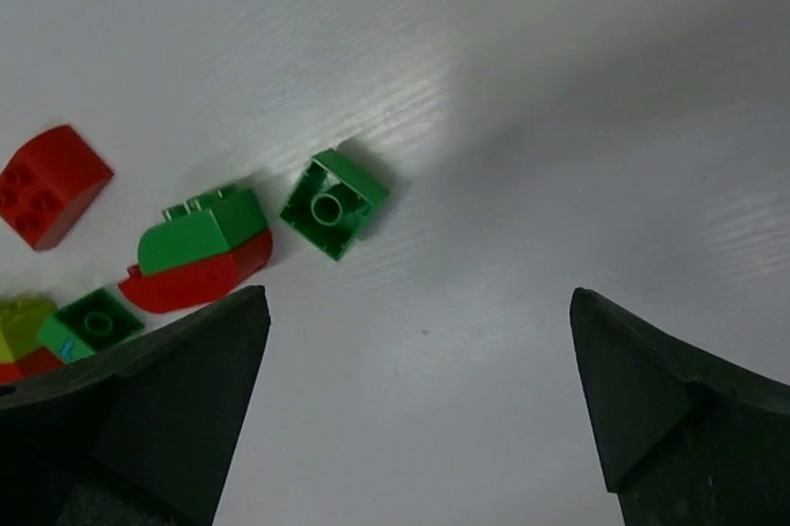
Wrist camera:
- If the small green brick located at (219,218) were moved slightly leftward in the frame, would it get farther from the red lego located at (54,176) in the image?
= no
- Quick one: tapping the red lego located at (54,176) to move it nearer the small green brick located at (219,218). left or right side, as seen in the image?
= left
